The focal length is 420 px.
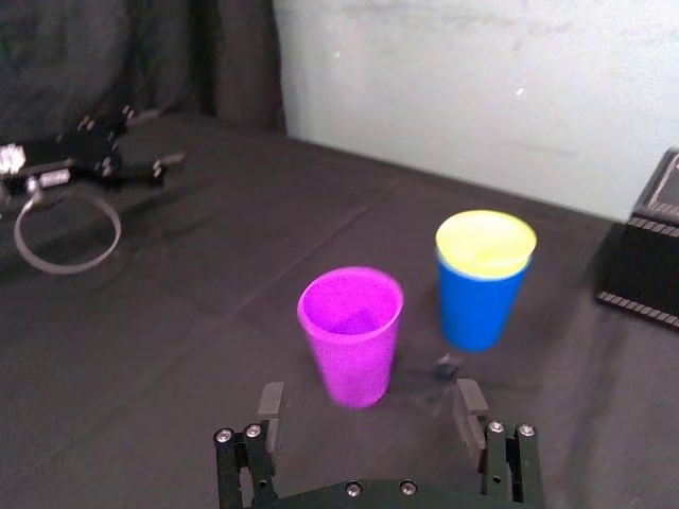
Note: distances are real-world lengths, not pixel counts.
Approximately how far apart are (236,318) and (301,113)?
31.42 inches

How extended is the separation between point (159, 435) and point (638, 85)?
721 millimetres

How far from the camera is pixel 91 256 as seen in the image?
46.8 cm

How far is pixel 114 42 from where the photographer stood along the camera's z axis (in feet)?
2.408

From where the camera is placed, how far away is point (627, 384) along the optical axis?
0.958ft

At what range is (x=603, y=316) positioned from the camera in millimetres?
343

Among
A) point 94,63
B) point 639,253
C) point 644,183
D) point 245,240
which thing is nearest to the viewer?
point 639,253

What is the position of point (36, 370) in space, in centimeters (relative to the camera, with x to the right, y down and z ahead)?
(-25.2, 9.0, 34.0)

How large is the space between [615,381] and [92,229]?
56.2 centimetres

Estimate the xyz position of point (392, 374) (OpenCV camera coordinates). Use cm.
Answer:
(3.6, 8.5, 31.2)

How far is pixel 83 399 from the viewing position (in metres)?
0.314

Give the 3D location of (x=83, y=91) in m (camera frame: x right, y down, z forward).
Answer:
(-0.467, -0.304, 0.741)

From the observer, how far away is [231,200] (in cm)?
54.6

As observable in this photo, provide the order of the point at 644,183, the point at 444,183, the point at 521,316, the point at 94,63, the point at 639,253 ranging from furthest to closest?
the point at 94,63 > the point at 644,183 > the point at 444,183 > the point at 521,316 > the point at 639,253

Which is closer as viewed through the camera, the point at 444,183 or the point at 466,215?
the point at 466,215

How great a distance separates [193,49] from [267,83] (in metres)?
0.156

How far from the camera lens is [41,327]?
15.00 inches

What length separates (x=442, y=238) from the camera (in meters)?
0.289

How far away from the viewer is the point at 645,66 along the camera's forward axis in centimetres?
56.8

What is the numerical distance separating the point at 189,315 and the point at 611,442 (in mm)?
337

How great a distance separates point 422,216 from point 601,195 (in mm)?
402

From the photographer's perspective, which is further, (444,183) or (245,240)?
(444,183)
